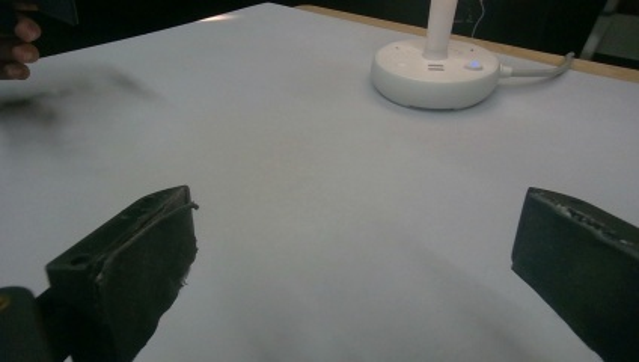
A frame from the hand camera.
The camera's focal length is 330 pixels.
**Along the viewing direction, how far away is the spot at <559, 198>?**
0.075 m

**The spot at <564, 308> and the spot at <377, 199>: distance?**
0.144 m

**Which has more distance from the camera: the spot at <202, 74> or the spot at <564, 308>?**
the spot at <202, 74>

